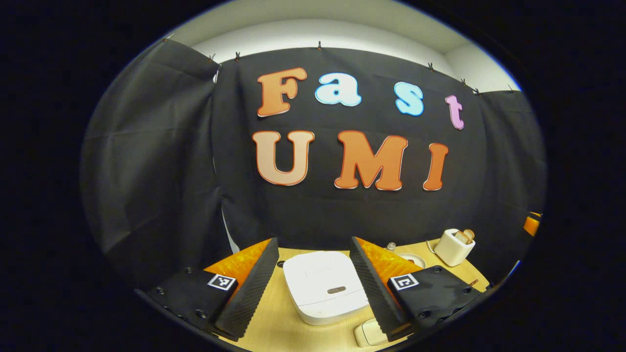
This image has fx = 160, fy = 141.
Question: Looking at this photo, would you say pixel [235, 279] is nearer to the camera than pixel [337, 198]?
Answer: yep

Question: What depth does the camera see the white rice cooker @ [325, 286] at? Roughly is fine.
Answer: 321 mm

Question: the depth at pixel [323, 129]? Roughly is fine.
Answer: 707 mm

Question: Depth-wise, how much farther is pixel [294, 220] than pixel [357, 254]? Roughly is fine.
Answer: 714 mm

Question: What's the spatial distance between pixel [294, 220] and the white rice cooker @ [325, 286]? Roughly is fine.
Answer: 536 mm

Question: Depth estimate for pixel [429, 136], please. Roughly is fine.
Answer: 655 mm

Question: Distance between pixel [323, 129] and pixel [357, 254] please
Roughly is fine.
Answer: 679 mm

